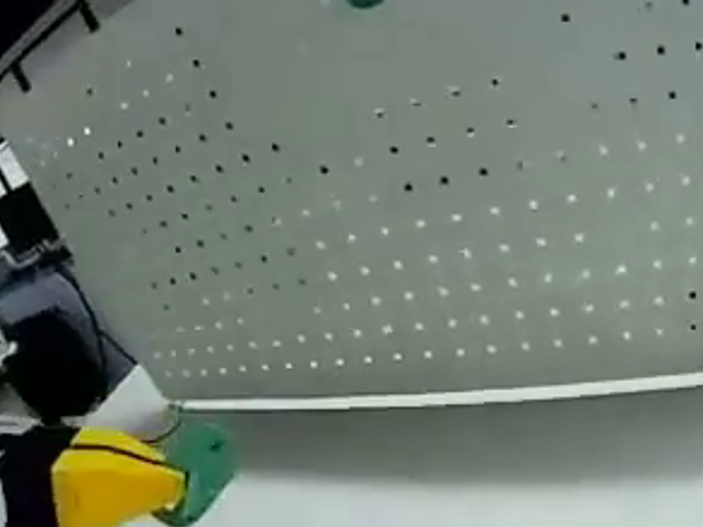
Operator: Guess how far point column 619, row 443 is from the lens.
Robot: It's roughly 299 millimetres from the lens.
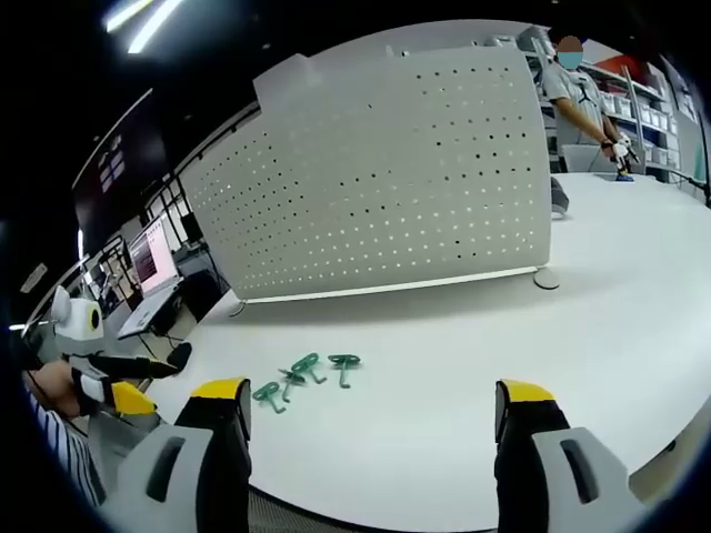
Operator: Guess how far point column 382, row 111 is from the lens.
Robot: It's roughly 269 millimetres from the lens.
